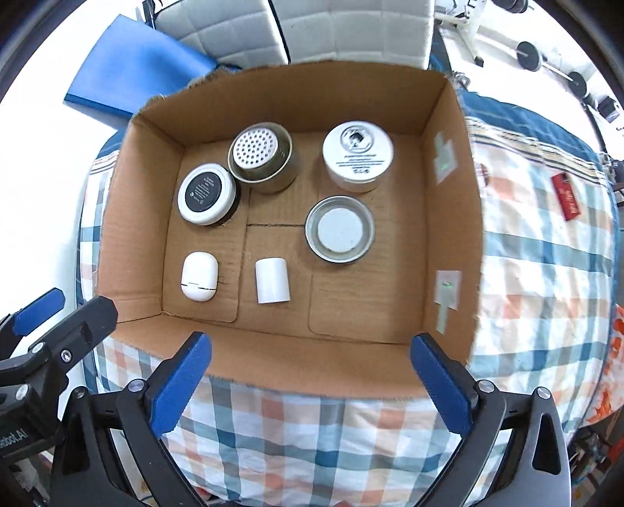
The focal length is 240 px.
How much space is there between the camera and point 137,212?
0.224 meters

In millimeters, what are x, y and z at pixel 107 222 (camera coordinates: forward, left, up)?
(183, 212, 45)

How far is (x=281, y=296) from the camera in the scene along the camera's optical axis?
0.228 m

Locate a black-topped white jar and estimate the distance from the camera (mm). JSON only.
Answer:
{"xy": [206, 193], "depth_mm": 241}

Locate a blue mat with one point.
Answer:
[132, 78]

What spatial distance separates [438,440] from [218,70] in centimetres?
47.4

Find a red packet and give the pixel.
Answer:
[566, 196]

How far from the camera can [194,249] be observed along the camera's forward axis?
0.272 meters

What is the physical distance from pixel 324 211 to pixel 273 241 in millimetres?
68

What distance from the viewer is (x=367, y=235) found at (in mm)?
214

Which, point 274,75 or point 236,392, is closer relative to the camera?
point 274,75

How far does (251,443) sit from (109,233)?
313 millimetres

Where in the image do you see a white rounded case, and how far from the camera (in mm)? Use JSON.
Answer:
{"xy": [199, 280], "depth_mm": 243}

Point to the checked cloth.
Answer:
[546,273]

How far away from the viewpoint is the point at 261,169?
0.210 metres

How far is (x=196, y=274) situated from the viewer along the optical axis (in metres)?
0.244

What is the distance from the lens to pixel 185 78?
478 mm

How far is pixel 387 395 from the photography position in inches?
4.98

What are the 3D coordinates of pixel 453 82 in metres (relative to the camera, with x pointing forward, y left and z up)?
(0.129, -0.119, 0.152)

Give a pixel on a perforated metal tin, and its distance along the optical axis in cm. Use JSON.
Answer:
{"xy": [260, 156], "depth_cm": 20.6}

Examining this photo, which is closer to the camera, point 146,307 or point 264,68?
point 264,68

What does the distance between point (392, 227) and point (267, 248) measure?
0.133 metres

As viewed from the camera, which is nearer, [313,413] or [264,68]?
[264,68]
